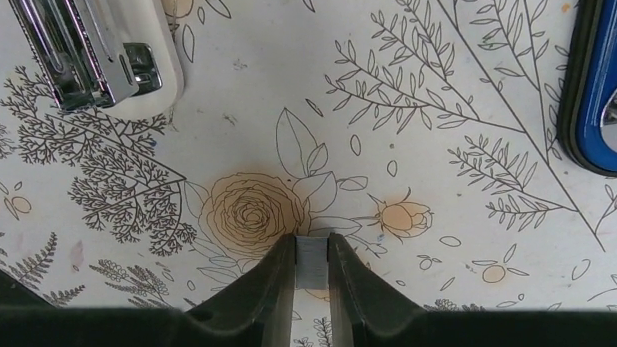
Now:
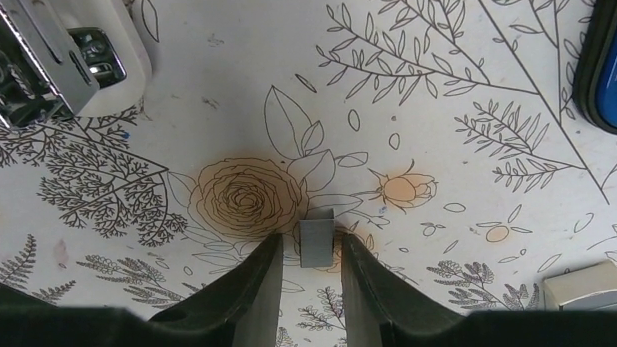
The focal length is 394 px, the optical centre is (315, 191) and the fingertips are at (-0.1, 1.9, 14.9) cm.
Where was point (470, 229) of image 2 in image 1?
[466, 266]
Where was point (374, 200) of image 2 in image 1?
[372, 226]
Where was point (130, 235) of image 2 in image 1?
[142, 242]
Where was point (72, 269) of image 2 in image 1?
[84, 273]
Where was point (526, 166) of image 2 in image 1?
[518, 203]
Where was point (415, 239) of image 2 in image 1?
[412, 272]
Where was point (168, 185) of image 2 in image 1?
[184, 194]
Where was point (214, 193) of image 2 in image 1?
[224, 206]
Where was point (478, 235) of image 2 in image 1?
[474, 273]
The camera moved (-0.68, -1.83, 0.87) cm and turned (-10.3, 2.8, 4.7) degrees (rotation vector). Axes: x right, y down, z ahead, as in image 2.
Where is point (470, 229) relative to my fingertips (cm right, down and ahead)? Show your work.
Same point in image 1: (466, 266)
Lens distortion: small
With the camera's turn undone = (466, 266) rotated by (10.3, -2.8, -4.7) degrees = (445, 182)
Parallax in y = 182 - 229 = -47 px
Pixels from centre = 182 - 191 = -9 px
Depth = (focal length × move down - pixels from centre × move ahead) / parallax = (394 × (-1.83) - (-9) × 0.87) / (-47) = (-721.02 - (-7.83)) / (-47) = -713.19 / (-47) = 15.2 cm
Right of the camera = (x - centre x) × depth / focal length = (470 - 315) × 15.2 / 394 = 6.0 cm
Down from the camera = (y - centre y) × depth / focal length = (229 - 191) × 15.2 / 394 = 1.5 cm
Offset = (right, down, depth) - fingertips = (6.0, 1.5, 15.2) - (-0.1, 1.9, 14.9) = (6.1, -0.4, 0.3) cm
If I closed now, would that point be between the fingertips? no
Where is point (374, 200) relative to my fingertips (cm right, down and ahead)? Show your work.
Same point in image 1: (372, 226)
Lens distortion: small
With the camera's turn undone = (372, 226) rotated by (10.3, -2.8, -4.7) degrees = (352, 151)
Parallax in y = 151 - 200 = -49 px
Pixels from centre = 151 - 191 = -40 px
Depth = (focal length × move down - pixels from centre × move ahead) / parallax = (394 × (-1.83) - (-40) × 0.87) / (-49) = (-721.02 - (-34.8)) / (-49) = -686.22 / (-49) = 14.0 cm
Right of the camera = (x - centre x) × depth / focal length = (374 - 315) × 14.0 / 394 = 2.1 cm
Down from the camera = (y - centre y) × depth / focal length = (200 - 191) × 14.0 / 394 = 0.3 cm
Offset = (right, down, depth) - fingertips = (2.1, 0.3, 14.0) - (-0.1, 1.9, 14.9) = (2.2, -1.6, -0.9) cm
If I closed now, would that point be between the fingertips? maybe
